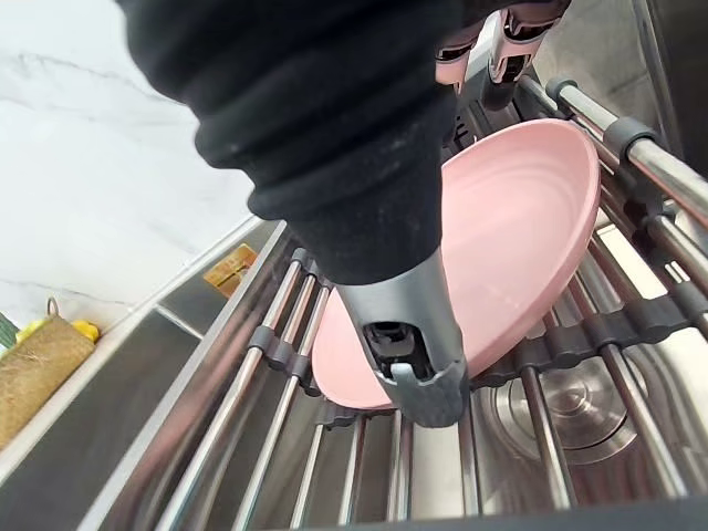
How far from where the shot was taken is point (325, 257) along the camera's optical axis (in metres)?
0.068

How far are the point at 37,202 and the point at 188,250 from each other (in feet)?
0.937

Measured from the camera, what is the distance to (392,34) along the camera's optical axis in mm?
40

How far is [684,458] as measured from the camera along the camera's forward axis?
0.553 feet

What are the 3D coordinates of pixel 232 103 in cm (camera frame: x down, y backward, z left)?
(-2.2, -4.2, 1.4)

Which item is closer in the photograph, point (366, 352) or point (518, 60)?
point (366, 352)

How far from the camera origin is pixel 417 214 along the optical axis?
0.198ft

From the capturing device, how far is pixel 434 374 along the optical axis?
7.7cm

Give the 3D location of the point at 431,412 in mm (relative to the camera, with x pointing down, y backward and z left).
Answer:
(34, -85, -22)

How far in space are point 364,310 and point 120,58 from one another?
56.1cm

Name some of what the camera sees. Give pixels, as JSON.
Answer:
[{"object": "metal rack", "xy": [278, 344]}]

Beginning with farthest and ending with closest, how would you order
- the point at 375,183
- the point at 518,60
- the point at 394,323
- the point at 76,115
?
the point at 76,115 > the point at 518,60 > the point at 394,323 > the point at 375,183

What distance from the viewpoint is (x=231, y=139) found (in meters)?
0.050

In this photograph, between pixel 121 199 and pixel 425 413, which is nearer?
pixel 425 413

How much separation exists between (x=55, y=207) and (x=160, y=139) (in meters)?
0.257

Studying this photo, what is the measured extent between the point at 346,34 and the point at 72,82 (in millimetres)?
628

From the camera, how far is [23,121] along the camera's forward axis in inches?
20.02

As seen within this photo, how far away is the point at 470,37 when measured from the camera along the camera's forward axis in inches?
6.51
